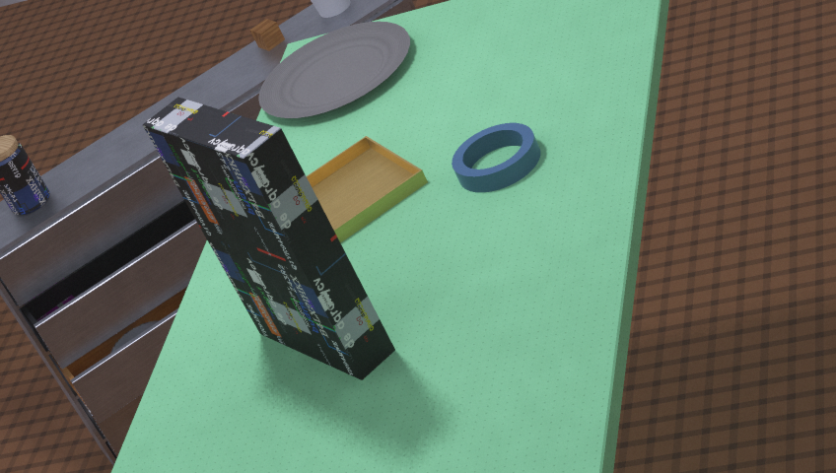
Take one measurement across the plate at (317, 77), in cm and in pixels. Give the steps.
True span ≈ 22.2 cm
Endpoints: (261, 106), (407, 33)
Span in pixels = √((407 − 261)² + (106 − 33)²) = 163 px
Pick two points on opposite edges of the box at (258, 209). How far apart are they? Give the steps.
True span ≈ 33.0 cm
Endpoints: (199, 104), (352, 375)
Span in pixels = √((352 − 199)² + (375 − 104)²) = 311 px
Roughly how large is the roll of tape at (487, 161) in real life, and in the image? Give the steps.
True span ≈ 10.0 cm
Endpoints: (458, 177), (534, 138)
Span in pixels = √((534 − 458)² + (177 − 138)²) = 85 px
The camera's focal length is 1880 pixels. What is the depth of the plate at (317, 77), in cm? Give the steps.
Distance from the camera = focal length × true span ÷ span in pixels = 1880 × 22.2 ÷ 163 = 256.0 cm
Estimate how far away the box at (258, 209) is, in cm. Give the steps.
Distance from the camera = focal length × true span ÷ span in pixels = 1880 × 33.0 ÷ 311 = 199.5 cm
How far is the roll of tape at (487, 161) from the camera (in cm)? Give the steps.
Distance from the camera = focal length × true span ÷ span in pixels = 1880 × 10.0 ÷ 85 = 221.2 cm
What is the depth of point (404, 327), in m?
2.037
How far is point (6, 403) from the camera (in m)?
3.898
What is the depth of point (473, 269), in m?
2.075
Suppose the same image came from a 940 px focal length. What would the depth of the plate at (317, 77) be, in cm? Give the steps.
Distance from the camera = focal length × true span ÷ span in pixels = 940 × 22.2 ÷ 163 = 128.0 cm
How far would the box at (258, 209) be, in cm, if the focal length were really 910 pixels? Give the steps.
Distance from the camera = focal length × true span ÷ span in pixels = 910 × 33.0 ÷ 311 = 96.6 cm
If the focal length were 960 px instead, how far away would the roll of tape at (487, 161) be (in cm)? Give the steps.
Distance from the camera = focal length × true span ÷ span in pixels = 960 × 10.0 ÷ 85 = 112.9 cm
